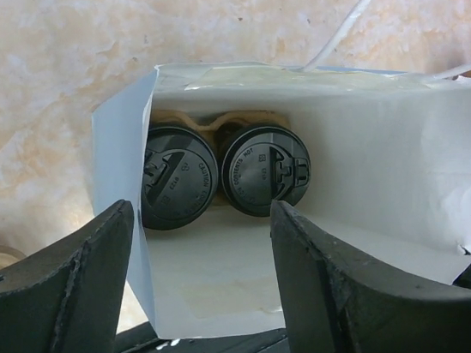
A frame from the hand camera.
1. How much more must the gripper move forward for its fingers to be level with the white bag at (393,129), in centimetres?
11.4 centimetres.
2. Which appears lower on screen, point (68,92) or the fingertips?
In the image, the fingertips appear lower than point (68,92).
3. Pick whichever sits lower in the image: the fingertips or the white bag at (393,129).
In the image, the fingertips appear lower than the white bag at (393,129).
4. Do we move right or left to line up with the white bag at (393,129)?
Right, that's it.
